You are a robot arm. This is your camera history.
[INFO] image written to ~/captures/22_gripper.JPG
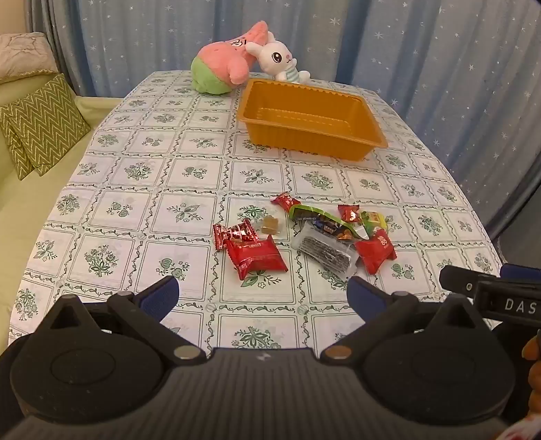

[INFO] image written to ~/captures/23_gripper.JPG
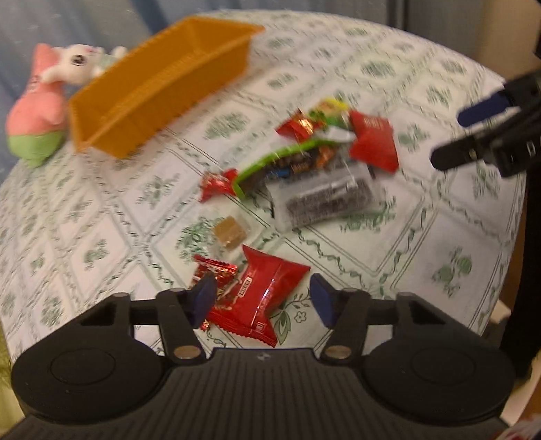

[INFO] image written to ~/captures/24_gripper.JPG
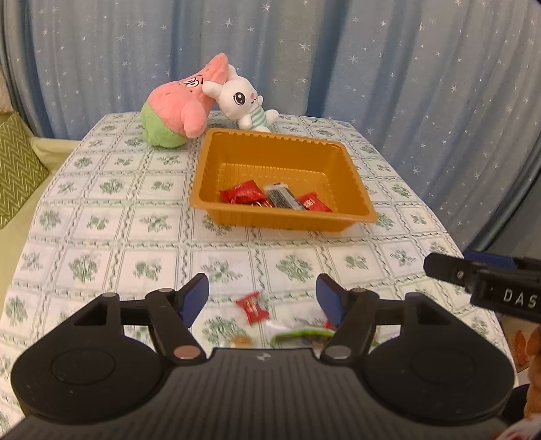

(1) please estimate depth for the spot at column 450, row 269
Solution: 141 millimeters
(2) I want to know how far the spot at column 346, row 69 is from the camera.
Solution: 701 millimeters
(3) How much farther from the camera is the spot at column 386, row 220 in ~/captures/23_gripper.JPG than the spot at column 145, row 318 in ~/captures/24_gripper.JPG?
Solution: 102 millimeters
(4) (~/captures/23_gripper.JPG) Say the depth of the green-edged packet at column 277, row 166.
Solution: 196 millimeters
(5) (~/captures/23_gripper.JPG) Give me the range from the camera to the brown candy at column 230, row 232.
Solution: 196 millimeters
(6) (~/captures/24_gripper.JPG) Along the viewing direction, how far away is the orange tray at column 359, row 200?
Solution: 395 millimeters
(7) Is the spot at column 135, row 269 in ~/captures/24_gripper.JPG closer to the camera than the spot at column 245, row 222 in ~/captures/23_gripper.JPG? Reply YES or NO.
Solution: NO
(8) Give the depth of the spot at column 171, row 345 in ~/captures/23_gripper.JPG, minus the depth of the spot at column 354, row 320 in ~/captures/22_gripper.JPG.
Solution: -207 millimeters
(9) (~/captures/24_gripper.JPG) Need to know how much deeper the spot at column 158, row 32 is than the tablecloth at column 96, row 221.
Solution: 281 millimeters
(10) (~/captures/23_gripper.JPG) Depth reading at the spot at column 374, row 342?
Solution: 145 millimeters
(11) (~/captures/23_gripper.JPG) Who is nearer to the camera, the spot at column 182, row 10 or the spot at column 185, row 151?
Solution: the spot at column 185, row 151
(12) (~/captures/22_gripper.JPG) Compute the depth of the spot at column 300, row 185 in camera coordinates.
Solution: 404 millimeters
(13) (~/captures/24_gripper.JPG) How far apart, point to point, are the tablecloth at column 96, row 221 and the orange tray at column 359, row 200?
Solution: 420 millimeters
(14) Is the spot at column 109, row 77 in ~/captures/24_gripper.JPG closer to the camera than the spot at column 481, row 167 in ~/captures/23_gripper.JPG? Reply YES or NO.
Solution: NO
